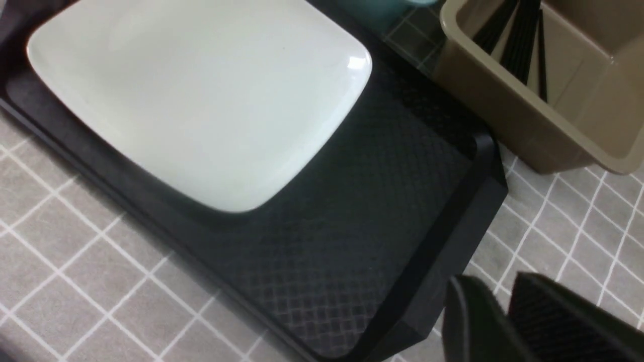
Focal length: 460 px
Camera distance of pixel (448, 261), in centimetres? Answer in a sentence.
From the viewpoint of this photo, pixel (448, 261) is 39.0 cm away.
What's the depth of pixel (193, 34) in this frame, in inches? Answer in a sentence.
The estimated depth of pixel (193, 34) from the camera is 17.1 in.
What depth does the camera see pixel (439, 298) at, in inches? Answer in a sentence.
The z-distance from the camera to pixel (439, 298) is 14.7 in.
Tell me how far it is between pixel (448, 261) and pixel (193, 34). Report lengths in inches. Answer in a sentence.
Between pixel (448, 261) and pixel (193, 34), the distance is 12.3 in.
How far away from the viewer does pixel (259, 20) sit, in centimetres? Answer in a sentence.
Relative to the camera, pixel (259, 20) sits at a depth of 45.8 cm.
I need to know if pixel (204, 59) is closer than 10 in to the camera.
No
